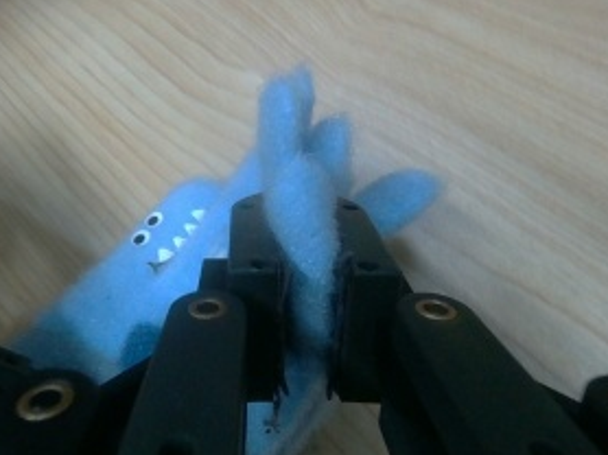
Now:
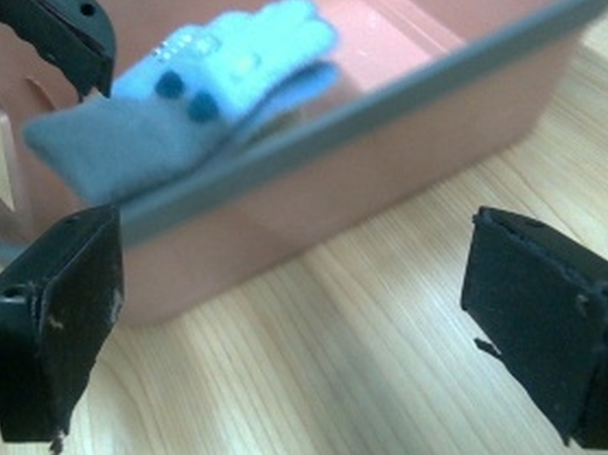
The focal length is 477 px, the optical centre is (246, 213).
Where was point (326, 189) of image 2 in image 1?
out of view
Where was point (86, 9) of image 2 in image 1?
moved
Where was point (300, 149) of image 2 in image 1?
out of view
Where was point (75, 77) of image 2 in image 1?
moved
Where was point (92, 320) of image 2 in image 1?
on the gripper
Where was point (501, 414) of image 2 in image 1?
[201, 12]
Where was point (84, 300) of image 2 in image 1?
on the gripper
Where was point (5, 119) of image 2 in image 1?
out of view
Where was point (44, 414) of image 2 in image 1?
on the gripper
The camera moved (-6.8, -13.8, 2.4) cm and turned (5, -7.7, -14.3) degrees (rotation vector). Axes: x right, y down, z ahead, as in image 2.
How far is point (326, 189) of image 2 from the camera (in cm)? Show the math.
Match in image 1: out of view, so can't triangulate
Depth by eye ~ 19.0 cm
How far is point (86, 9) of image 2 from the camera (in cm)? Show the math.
Match in image 1: it moved, so can't triangulate
Depth by eye ~ 10.8 cm
